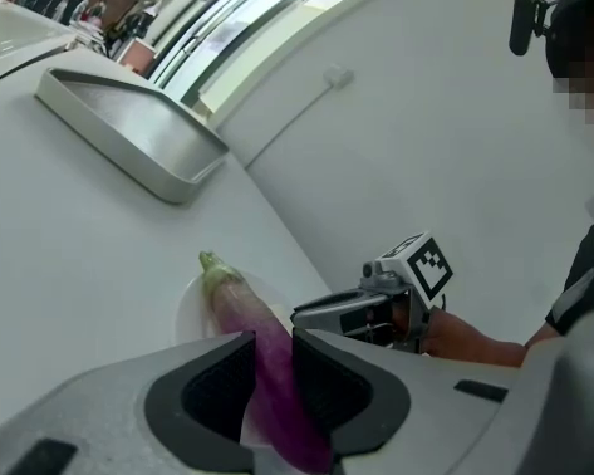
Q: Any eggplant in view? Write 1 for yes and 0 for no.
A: 1
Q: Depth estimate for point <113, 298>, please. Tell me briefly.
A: Roughly 81 mm from the viewpoint.
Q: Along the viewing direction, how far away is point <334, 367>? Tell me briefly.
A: 71 mm.
